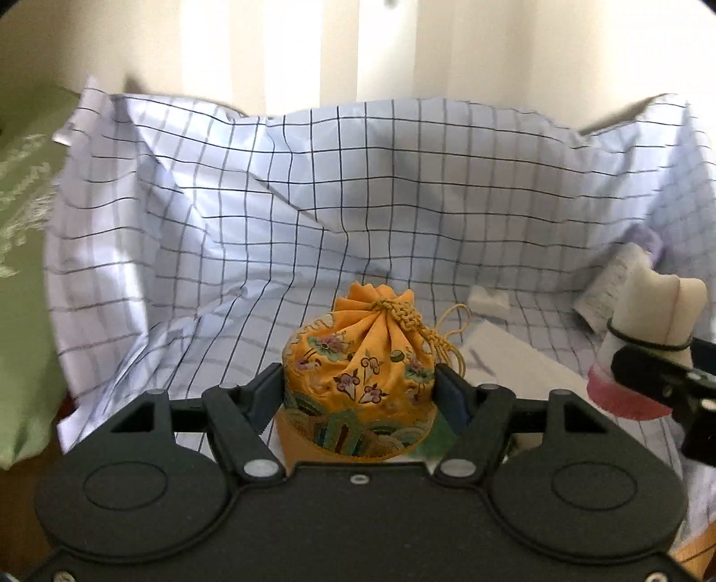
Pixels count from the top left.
What's the z-distance of the point at x=190, y=397 from the camera? A rough figure will do.
0.30 metres

What distance is there between the point at x=198, y=168 and the point at x=196, y=318? A rough figure will do.
0.19 metres

How far does the point at x=198, y=168 lie from the point of view of this shot? A rough figure will do.
0.37 metres

Where along the depth axis is the point at x=331, y=148, counting from the camera? A rough figure will do.
0.38 metres

does the point at x=156, y=439 sit further than 0.03 metres away from the lens
yes

what is distance of the point at x=279, y=188 to the camera
A rough figure will do.
0.40 metres

At what distance from the camera does the point at x=196, y=318 appear? A rough figure will do.
0.38 metres

